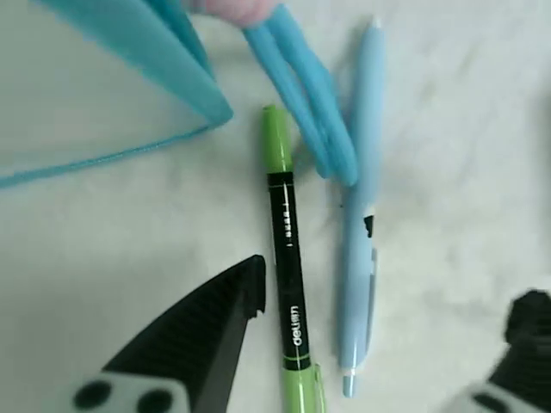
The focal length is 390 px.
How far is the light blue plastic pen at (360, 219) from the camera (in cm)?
16.0
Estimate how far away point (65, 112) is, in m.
0.15
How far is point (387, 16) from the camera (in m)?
0.15
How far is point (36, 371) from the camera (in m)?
0.16
